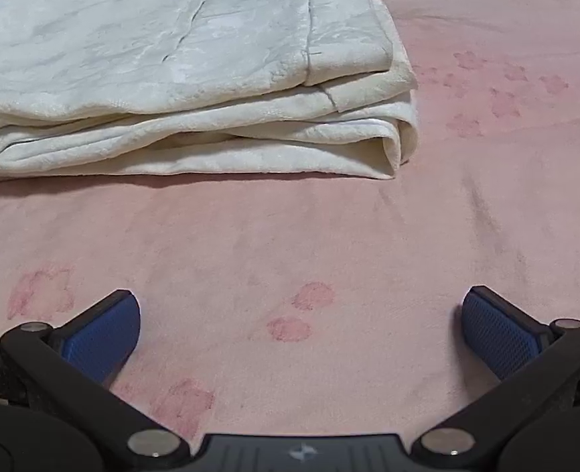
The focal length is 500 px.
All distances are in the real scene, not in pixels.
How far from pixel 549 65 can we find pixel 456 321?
20.6cm

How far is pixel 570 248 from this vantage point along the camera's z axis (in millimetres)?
156

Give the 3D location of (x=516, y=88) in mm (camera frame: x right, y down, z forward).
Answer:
(121, -77, 241)

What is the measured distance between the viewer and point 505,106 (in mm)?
226

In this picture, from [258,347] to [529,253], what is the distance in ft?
0.31

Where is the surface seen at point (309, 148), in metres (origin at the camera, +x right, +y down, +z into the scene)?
(0.008, -0.034, 0.191)

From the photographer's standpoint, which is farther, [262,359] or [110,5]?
[110,5]

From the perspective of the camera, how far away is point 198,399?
12.5 centimetres

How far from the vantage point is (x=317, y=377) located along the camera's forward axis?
130mm

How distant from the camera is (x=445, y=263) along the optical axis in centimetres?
15.7

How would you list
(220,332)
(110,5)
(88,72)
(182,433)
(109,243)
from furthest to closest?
1. (110,5)
2. (88,72)
3. (109,243)
4. (220,332)
5. (182,433)

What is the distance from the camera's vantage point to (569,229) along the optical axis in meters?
0.16

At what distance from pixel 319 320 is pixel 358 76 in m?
0.10

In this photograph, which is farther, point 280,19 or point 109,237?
point 280,19

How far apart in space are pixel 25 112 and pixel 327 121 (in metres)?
0.12

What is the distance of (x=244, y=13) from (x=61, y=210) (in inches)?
5.60

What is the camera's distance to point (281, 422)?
0.12 meters

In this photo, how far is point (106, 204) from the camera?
0.18m

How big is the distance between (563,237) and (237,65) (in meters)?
0.14

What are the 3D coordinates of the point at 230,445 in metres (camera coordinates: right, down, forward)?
(-0.008, 0.027, 0.061)

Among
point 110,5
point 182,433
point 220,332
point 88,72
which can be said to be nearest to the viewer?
point 182,433

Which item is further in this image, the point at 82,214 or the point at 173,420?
the point at 82,214

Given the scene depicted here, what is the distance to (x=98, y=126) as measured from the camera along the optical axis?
17.7 cm
